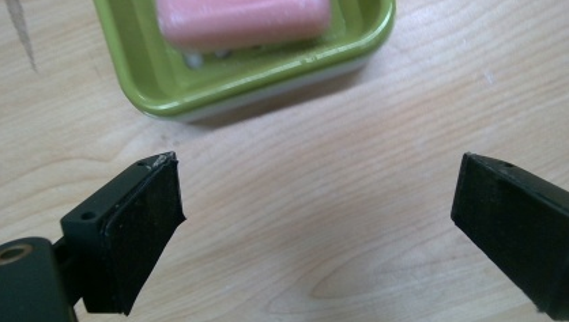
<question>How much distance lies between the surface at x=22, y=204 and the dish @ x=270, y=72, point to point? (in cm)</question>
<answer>17.3 centimetres</answer>
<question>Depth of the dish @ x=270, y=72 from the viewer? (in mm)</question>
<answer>131 millimetres</answer>
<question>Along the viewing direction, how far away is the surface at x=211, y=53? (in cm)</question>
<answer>15.8 centimetres</answer>
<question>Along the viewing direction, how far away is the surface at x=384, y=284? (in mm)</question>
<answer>167 millimetres</answer>
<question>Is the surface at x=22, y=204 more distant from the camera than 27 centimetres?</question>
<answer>no</answer>
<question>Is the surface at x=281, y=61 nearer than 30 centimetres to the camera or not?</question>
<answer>yes</answer>
